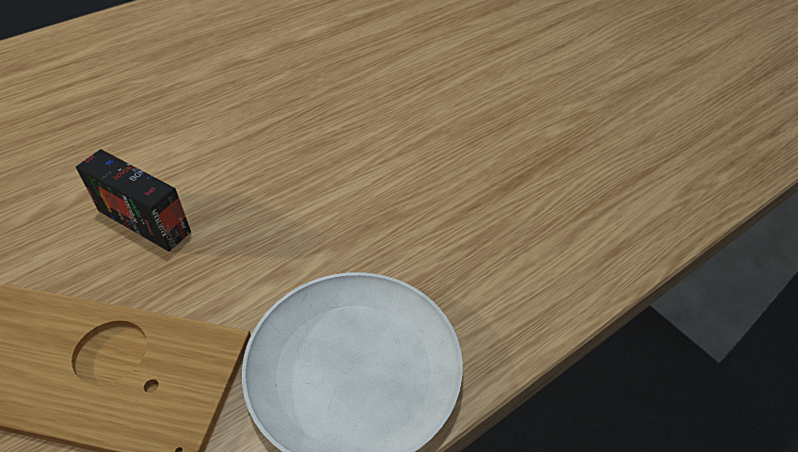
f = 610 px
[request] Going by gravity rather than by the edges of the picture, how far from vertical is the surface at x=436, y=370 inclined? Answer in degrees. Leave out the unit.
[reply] 63
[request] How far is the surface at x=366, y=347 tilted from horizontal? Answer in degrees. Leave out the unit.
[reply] 0
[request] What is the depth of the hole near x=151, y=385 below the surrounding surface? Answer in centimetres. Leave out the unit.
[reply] 0.6
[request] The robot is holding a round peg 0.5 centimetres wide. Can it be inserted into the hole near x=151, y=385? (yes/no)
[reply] yes
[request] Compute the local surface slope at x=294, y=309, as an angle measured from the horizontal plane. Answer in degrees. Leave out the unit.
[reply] 35
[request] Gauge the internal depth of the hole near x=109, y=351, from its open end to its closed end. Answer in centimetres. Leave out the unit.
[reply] 0.7
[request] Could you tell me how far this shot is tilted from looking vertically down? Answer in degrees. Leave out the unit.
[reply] 41
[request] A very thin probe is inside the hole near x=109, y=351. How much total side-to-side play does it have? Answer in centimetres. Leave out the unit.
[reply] 4.7
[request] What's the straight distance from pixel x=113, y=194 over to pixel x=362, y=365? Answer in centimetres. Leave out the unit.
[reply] 22.3
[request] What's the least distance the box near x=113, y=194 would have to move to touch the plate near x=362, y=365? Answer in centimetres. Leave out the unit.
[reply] 10.5
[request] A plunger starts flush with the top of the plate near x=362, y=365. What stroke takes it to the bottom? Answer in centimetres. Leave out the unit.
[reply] 1.3
